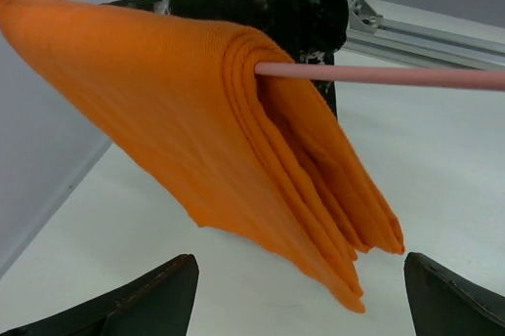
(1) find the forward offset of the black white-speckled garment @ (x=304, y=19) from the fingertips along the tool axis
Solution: 18.7cm.
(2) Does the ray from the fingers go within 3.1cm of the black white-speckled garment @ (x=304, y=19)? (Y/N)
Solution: Y.
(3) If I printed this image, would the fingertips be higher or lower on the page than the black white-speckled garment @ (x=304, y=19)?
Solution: Lower.
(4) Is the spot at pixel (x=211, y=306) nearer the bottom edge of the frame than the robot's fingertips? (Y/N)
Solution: Y.
